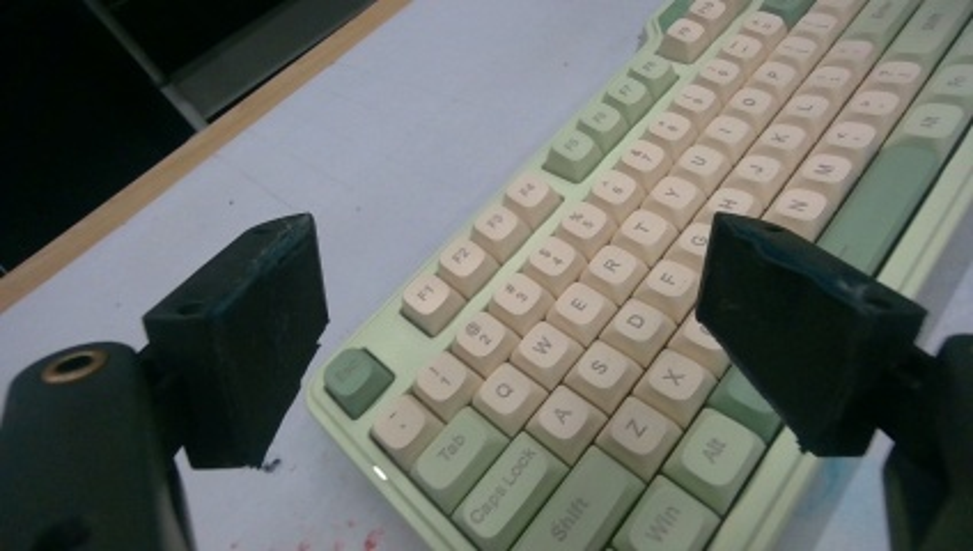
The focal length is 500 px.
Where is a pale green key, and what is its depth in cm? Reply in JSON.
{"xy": [450, 464], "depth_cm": 14.4}
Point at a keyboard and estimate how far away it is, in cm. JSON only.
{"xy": [542, 409], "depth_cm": 14.8}
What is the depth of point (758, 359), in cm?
8.6
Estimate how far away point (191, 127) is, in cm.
147.0
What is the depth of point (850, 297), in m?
0.07
